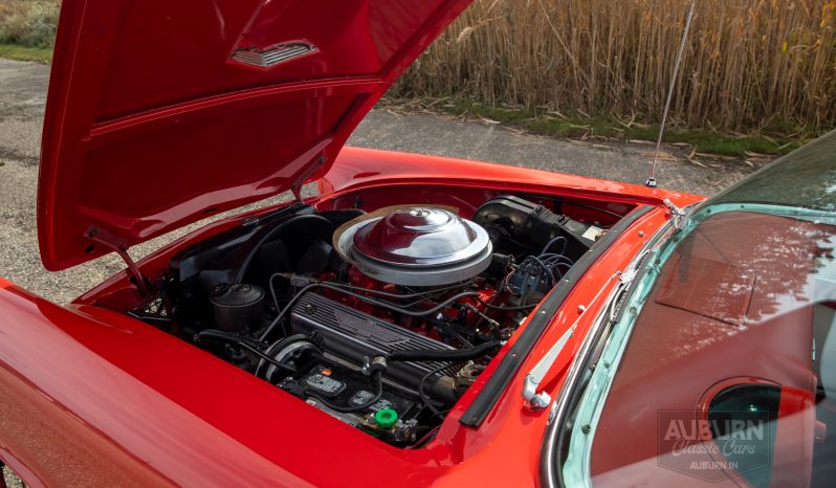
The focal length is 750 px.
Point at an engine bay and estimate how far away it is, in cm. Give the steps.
Location: (373, 298)
Edges: (134, 315), (624, 211)
Apparent span = sqrt((624 - 134)^2 + (315 - 211)^2) = 501 px
Physical span ≈ 127.6 cm
Distance from the camera = focal length * physical span / apparent span = 750 * 127.6 / 501 = 191.0 cm
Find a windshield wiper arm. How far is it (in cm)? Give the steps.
Location: (555, 350)
Edges: (525, 405), (618, 271)
Apparent span = sqrt((618 - 525)^2 + (405 - 271)^2) = 163 px
Physical span ≈ 30.2 cm
Distance from the camera = focal length * physical span / apparent span = 750 * 30.2 / 163 = 139.0 cm
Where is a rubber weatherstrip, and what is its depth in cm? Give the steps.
Location: (543, 323)
Edges: (463, 423), (643, 205)
Apparent span = sqrt((643 - 463)^2 + (423 - 205)^2) = 283 px
Physical span ≈ 57.4 cm
Distance from the camera = focal length * physical span / apparent span = 750 * 57.4 / 283 = 152.1 cm
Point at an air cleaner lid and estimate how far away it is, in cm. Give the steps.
Location: (416, 245)
Edges: (334, 239), (491, 251)
Apparent span = sqrt((491 - 334)^2 + (251 - 239)^2) = 157 px
Physical span ≈ 39.8 cm
Distance from the camera = focal length * physical span / apparent span = 750 * 39.8 / 157 = 190.1 cm
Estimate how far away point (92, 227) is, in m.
1.73
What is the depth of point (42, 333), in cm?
163.7
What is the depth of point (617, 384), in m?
1.36
